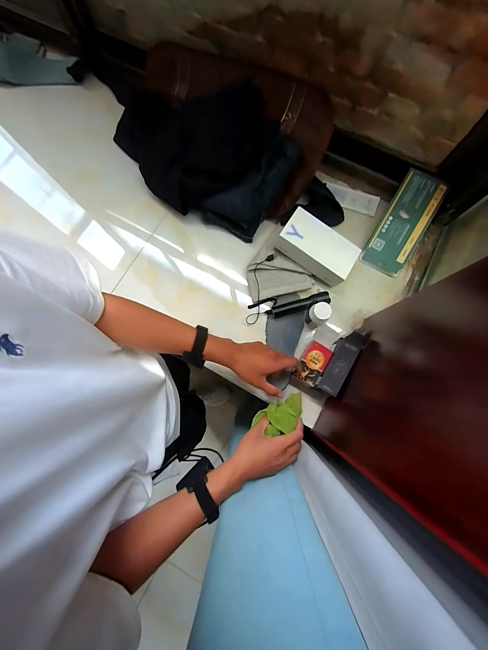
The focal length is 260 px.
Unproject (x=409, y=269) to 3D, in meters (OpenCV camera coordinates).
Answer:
(0.425, -0.141, 0.656)

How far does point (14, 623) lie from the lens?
0.576ft

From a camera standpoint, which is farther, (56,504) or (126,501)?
(126,501)

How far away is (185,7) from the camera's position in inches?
35.04

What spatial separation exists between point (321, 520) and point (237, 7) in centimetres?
137.6

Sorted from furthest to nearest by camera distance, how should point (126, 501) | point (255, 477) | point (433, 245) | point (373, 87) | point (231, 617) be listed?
point (373, 87) > point (433, 245) > point (255, 477) > point (126, 501) > point (231, 617)

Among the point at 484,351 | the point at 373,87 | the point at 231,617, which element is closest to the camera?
the point at 231,617

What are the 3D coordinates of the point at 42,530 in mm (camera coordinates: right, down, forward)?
(-166, 170, 211)

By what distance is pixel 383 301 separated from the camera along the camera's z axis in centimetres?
64.2

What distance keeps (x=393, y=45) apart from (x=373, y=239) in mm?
593

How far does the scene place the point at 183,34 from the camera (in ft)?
3.071

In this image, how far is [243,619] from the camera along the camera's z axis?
212 millimetres

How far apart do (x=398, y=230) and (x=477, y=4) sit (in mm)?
523

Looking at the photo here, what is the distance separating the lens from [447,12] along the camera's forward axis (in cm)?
63.2

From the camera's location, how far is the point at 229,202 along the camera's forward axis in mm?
628

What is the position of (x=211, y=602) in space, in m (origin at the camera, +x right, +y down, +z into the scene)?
(-0.030, 0.255, 0.235)

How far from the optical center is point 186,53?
70.0 centimetres

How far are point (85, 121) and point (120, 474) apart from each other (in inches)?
42.45

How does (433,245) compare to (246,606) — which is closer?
(246,606)

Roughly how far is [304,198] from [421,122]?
525 mm

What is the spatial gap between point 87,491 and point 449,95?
48.00 inches

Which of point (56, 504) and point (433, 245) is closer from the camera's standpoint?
point (56, 504)

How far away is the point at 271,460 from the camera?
0.449m
